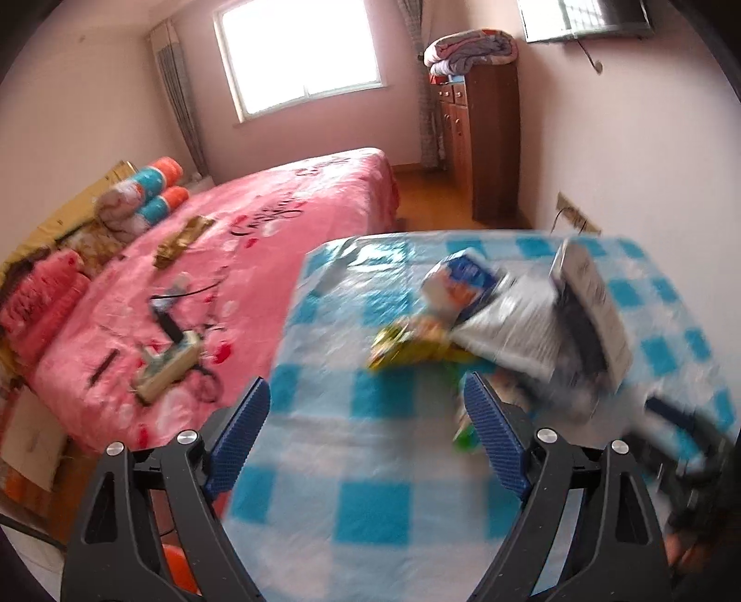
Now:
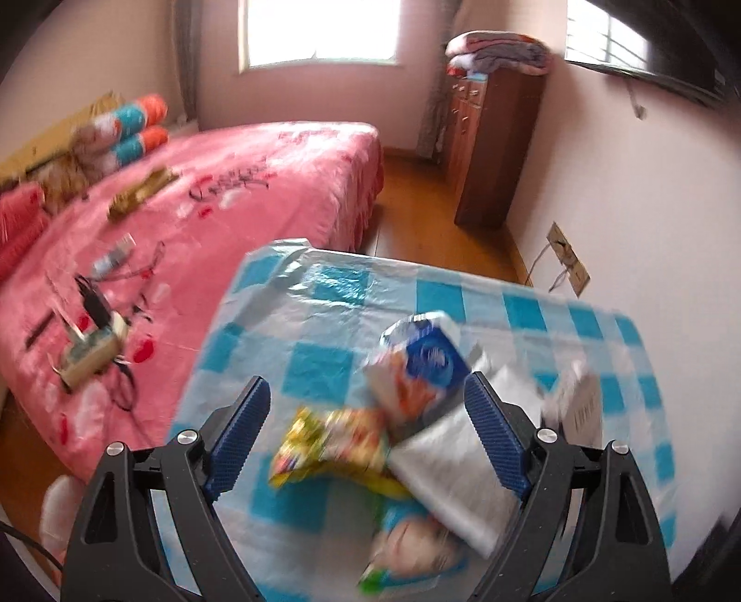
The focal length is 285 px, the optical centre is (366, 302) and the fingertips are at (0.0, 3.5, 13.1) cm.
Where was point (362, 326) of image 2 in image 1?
[413, 275]
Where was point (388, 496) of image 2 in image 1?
[459, 362]
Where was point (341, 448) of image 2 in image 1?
[417, 332]
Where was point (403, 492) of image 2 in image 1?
[469, 356]
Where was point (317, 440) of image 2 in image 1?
[398, 333]
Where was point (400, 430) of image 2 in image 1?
[456, 319]
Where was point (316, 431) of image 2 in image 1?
[395, 330]
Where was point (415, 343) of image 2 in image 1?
[454, 262]
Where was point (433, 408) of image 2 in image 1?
[476, 300]
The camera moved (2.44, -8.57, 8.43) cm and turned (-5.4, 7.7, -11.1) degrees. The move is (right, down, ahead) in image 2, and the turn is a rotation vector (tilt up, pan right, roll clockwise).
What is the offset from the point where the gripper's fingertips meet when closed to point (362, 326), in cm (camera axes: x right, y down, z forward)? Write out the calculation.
Match in image 1: (413, 275)
Lens distortion: small
Without the rotation = (413, 275) rotated by (5.4, -7.7, 11.1) degrees = (382, 254)
Disparity in y = 254 - 326 = -72 px
Pixels from centre = 254 - 302 = -48 px
Depth = (focal length · move down - pixels from centre · move ahead) / disparity = (285 · (-8.57) - (-48) · 8.43) / (-72) = (-2442.45 - (-404.64)) / (-72) = -2037.81 / (-72) = 28.3 cm
Right of the camera = (x - centre x) · depth / focal length = (362 - 366) · 28.3 / 285 = -0.4 cm
Down from the camera = (y - centre y) · depth / focal length = (326 - 302) · 28.3 / 285 = 2.4 cm
From the fingertips = (right, down, depth) - fingertips = (-0.4, 2.4, 28.3) - (0.0, 3.5, 13.1) = (-0.4, -1.1, 15.2) cm
Between the fingers? no
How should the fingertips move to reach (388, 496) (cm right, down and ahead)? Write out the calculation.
Match in image 1: (459, 362)
Lens distortion: too large to triangulate
Estimated depth ≈ 15.5 cm
Right of the camera ≈ 1.4 cm
Down from the camera ≈ 12.8 cm
From the fingertips = (right, down, depth) - fingertips = (1.4, 12.8, 15.5) - (0.0, 3.5, 13.1) = (1.4, 9.3, 2.4) cm
Between the fingers? no
